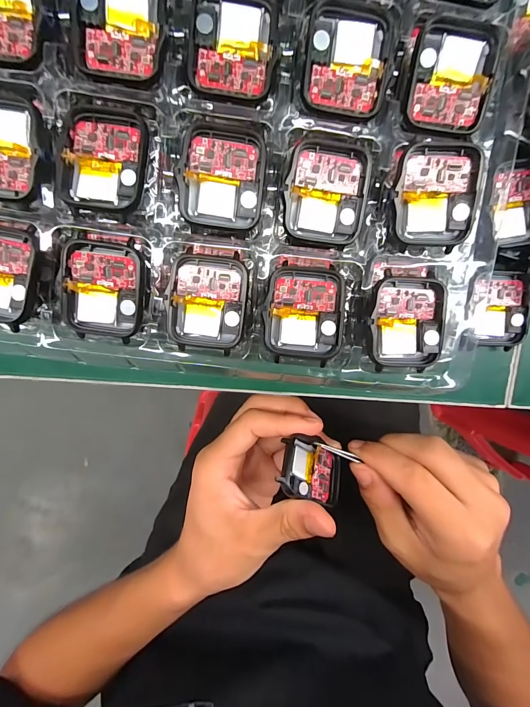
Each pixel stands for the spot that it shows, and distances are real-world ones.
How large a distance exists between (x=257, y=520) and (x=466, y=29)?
0.858 ft

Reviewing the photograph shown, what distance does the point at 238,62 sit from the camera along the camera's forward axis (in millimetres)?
147

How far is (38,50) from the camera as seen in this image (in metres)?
0.14

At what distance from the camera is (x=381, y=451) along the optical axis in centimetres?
20.7

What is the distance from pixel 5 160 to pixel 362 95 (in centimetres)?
16.2

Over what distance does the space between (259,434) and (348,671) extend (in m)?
0.22

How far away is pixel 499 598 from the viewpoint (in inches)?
9.54

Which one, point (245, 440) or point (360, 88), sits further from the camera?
point (245, 440)

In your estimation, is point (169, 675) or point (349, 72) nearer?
point (349, 72)

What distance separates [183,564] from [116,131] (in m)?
0.24

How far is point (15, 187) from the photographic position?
0.488ft

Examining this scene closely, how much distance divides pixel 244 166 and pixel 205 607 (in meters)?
0.36

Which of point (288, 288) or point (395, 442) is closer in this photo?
point (288, 288)

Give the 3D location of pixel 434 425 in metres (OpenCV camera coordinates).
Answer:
(0.495, 0.211, 0.973)

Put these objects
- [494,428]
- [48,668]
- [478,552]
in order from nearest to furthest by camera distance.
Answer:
[478,552]
[48,668]
[494,428]

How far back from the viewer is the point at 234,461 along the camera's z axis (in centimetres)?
20.9

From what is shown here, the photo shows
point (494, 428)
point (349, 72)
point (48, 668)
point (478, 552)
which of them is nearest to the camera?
point (349, 72)

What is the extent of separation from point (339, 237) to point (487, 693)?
40.0 cm

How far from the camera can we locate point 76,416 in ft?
2.94

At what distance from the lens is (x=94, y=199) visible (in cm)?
14.8

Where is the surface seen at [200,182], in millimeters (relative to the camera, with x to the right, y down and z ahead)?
(-30, -78, 153)

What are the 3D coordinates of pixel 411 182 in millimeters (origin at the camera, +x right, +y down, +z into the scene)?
(67, -78, 152)

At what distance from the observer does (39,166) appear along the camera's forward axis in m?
0.15
